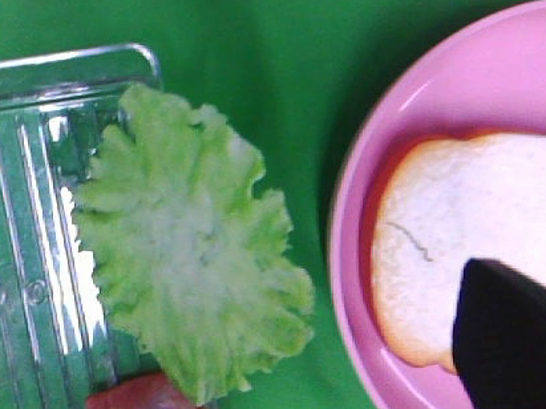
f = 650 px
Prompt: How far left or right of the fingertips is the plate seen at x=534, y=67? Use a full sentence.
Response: Laterally, the plate seen at x=534, y=67 lies away from the gripper tips by 14.6 cm right.

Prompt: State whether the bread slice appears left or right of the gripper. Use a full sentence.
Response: Compared with the jaws, the bread slice is off to the right.

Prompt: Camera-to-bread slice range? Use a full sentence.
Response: The camera sees the bread slice at a depth of 26.5 cm.

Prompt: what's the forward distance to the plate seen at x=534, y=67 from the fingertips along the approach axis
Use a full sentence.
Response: Measured along the approach axis, the fingertips are short of the plate seen at x=534, y=67 by 16.6 cm.

